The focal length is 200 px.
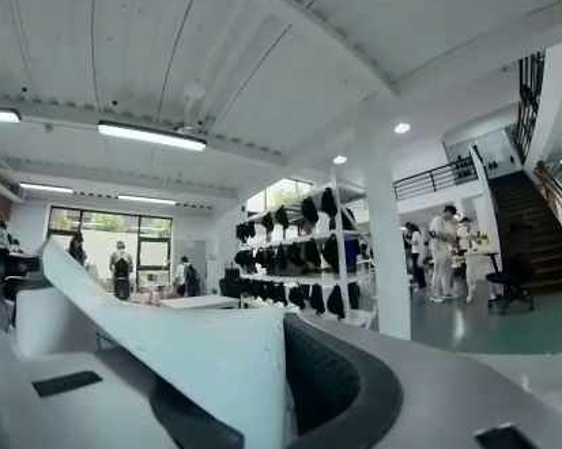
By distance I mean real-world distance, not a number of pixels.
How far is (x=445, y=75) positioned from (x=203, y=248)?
5.876m

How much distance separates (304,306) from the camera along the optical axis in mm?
1926

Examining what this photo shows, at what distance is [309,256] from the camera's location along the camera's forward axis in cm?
180.9

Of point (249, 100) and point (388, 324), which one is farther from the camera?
point (249, 100)

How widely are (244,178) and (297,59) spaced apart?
9.100 ft

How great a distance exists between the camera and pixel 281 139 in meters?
2.754

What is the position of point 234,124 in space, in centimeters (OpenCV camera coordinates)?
(-58.4, -123.5, 236.4)

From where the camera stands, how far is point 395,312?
166.2 centimetres

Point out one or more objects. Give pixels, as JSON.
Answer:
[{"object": "cloth", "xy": [204, 385]}]

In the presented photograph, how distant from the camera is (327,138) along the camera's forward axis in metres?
2.406

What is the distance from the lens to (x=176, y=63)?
4.574ft

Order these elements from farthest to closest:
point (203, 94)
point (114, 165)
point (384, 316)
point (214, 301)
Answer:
1. point (114, 165)
2. point (214, 301)
3. point (384, 316)
4. point (203, 94)

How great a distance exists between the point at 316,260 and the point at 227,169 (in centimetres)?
256.3

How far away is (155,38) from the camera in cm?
112.2

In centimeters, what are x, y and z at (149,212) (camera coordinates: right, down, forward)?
(-356.9, -27.5, 507.3)

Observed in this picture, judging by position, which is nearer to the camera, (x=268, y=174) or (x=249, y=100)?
(x=249, y=100)

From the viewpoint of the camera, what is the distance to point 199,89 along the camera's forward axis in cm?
142.5

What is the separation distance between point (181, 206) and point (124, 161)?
8.092 feet
